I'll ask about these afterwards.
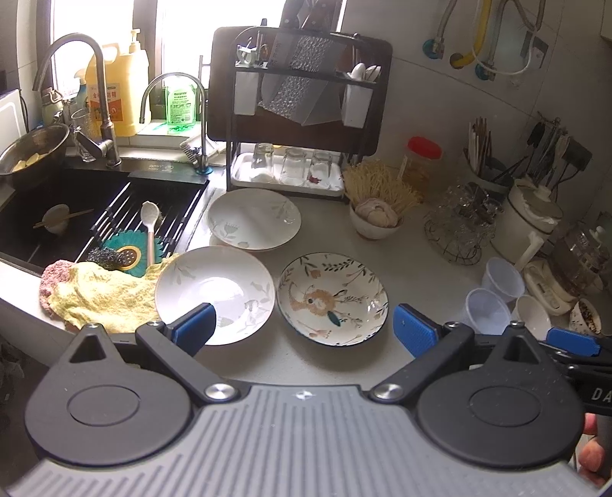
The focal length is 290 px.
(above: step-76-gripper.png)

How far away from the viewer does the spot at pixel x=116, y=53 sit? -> About 544 millimetres.
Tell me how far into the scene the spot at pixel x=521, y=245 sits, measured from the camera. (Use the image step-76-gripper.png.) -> About 595 millimetres.
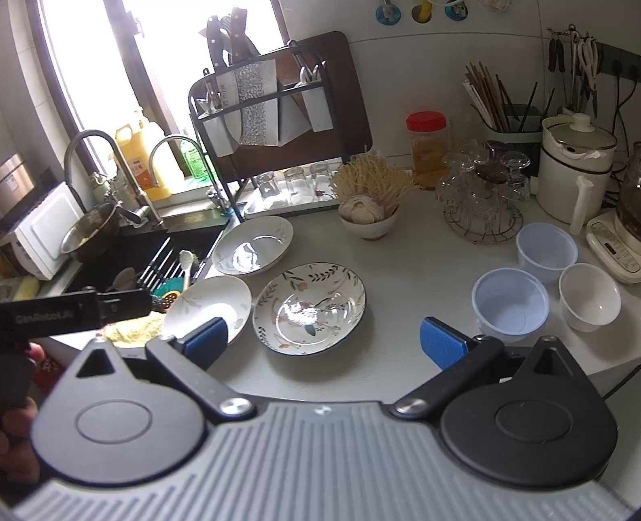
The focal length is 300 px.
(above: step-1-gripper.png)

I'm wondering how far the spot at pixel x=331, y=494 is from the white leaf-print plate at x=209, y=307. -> About 565 millimetres.
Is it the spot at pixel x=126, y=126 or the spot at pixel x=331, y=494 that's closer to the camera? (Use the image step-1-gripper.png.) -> The spot at pixel x=331, y=494.
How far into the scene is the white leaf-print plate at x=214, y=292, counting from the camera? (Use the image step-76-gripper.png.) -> About 452 millimetres.
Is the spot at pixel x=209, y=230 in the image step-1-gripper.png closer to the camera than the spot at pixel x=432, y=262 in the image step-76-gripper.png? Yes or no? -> No.
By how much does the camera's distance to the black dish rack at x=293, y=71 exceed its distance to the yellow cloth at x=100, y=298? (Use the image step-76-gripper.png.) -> About 100 millimetres.
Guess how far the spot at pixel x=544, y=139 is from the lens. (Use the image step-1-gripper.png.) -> About 438 millimetres.
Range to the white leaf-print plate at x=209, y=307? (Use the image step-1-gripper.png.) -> About 553 millimetres.
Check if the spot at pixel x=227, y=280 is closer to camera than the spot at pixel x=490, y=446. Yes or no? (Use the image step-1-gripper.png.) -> No.
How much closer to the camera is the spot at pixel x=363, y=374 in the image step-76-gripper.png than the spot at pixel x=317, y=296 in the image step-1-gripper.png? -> 111 millimetres.
